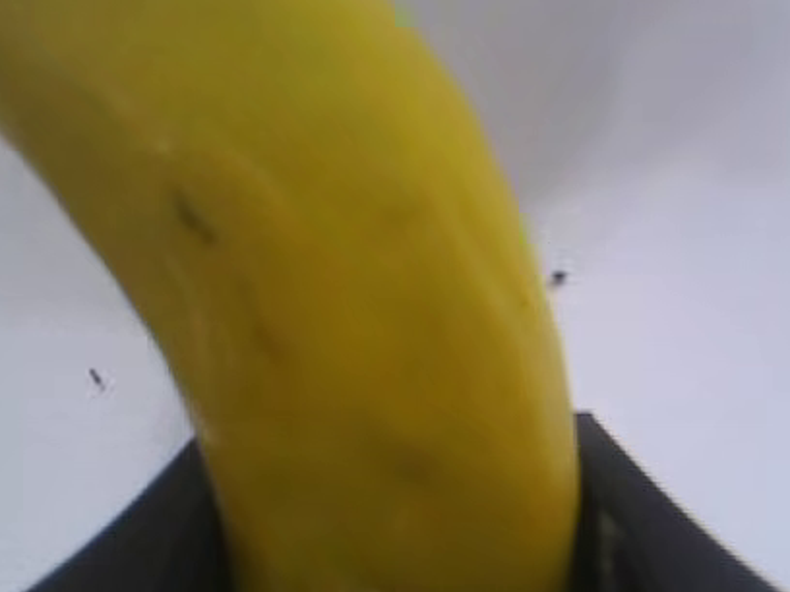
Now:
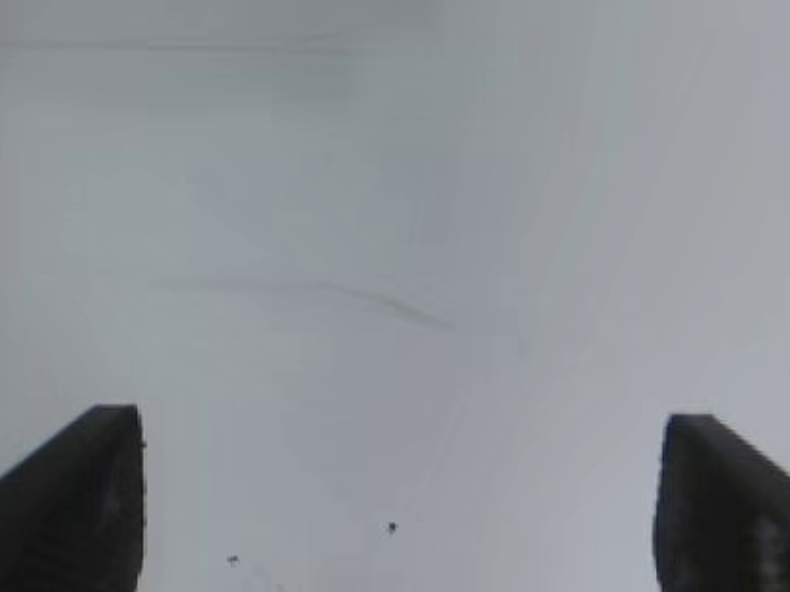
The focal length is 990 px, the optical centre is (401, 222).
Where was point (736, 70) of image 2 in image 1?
out of view
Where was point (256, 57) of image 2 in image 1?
out of view
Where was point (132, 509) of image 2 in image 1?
on the gripper
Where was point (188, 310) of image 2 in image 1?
out of view
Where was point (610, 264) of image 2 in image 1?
out of view
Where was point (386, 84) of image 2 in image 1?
out of view
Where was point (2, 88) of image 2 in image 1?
out of view
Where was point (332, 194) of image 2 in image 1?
out of view
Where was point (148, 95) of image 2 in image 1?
out of view
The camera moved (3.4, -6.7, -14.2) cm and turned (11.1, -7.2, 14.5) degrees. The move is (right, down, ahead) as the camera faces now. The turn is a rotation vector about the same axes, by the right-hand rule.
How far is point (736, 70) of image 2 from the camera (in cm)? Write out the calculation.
Match in image 1: out of view, so can't triangulate
Estimated depth ≈ 28.2 cm
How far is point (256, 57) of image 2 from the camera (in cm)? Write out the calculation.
Match in image 1: out of view, so can't triangulate
Estimated depth ≈ 28.8 cm
